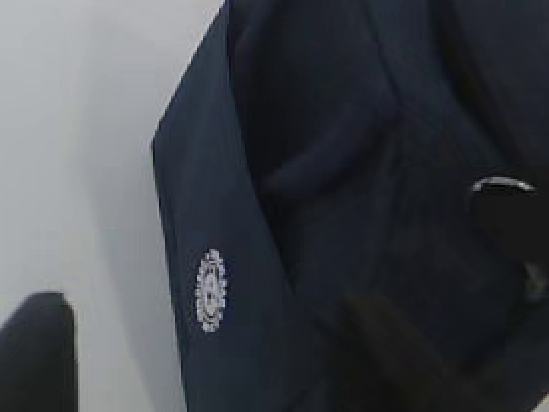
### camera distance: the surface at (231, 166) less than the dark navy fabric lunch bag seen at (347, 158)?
Nope.

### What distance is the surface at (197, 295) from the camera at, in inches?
Around 16 in.

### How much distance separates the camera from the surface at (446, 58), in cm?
Estimated at 34 cm.

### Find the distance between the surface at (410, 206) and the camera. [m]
Estimated at 0.31 m.

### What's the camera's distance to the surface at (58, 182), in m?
0.49 m.

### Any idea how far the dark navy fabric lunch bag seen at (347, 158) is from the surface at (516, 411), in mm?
About 109 mm, straight-line.

